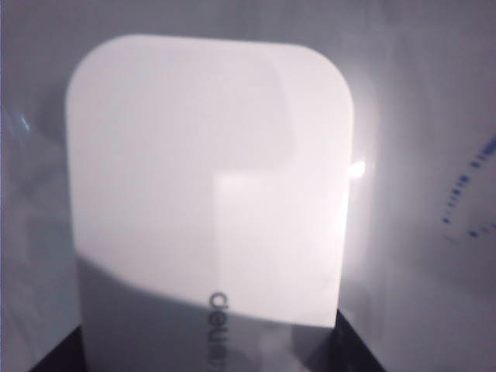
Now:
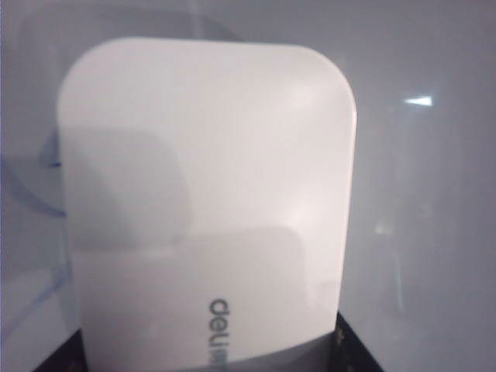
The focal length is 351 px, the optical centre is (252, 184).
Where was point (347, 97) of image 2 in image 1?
moved
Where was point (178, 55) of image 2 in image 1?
moved
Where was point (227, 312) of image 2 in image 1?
moved
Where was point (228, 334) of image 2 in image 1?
moved
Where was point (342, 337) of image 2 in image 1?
on the gripper
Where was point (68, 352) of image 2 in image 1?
on the gripper
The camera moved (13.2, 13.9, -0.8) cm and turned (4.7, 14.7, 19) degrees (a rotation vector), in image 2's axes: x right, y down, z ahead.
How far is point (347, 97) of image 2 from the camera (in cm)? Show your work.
Same point in image 1: it moved, so can't triangulate
Depth: about 8.0 cm
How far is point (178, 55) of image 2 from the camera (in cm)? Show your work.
Same point in image 1: it moved, so can't triangulate
Depth: about 7.1 cm
